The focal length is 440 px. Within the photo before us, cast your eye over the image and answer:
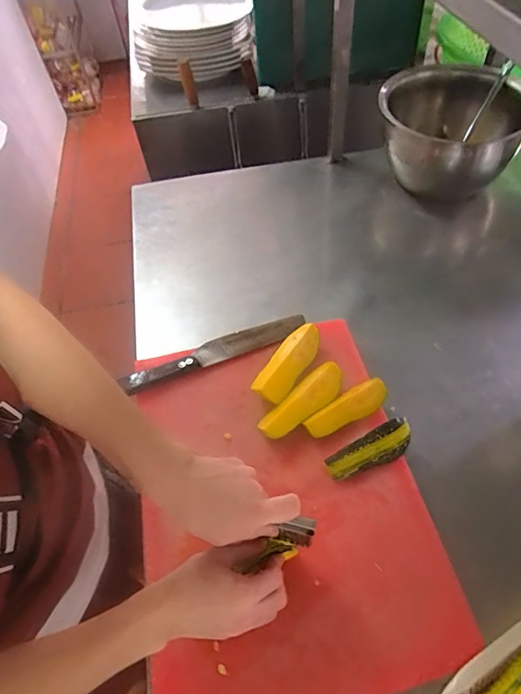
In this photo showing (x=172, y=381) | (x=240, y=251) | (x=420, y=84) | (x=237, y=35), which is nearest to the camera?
(x=172, y=381)

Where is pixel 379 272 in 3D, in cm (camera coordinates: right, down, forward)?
(24.6, -14.9, 88.0)

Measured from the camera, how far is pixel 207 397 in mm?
661

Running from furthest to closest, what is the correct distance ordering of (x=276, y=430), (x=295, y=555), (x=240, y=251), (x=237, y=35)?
(x=237, y=35)
(x=240, y=251)
(x=276, y=430)
(x=295, y=555)

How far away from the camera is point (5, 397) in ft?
1.189

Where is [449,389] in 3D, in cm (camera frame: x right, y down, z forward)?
(30.4, 6.9, 67.6)

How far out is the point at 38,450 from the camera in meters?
0.455

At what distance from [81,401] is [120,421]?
38 mm

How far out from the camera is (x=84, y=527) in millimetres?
483

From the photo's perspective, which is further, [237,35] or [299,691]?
[237,35]

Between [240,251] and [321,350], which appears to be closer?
[321,350]

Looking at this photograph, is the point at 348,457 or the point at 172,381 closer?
the point at 348,457

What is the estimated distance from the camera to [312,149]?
1433 millimetres

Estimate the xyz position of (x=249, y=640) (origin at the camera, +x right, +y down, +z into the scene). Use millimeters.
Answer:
(-10, 320, 462)

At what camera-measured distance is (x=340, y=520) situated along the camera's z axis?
538 millimetres

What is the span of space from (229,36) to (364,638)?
1678mm

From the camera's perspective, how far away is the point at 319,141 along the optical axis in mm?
1402

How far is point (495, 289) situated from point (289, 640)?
30.29 inches

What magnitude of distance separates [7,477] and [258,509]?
216mm

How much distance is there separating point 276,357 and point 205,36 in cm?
128.4

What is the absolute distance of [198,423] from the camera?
63.5cm

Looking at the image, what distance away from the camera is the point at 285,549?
19.29 inches

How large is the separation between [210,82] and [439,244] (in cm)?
91.9
